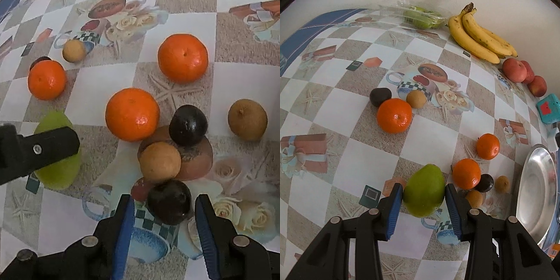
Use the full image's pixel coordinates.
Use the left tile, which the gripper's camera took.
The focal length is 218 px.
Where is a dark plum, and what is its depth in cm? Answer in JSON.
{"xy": [169, 202], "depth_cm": 12.3}
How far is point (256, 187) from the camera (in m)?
0.128
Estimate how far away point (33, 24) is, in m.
0.269
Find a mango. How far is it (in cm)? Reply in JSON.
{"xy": [57, 175], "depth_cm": 13.2}
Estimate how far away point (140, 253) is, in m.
0.136
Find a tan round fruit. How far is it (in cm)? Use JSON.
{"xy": [159, 160], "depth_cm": 13.0}
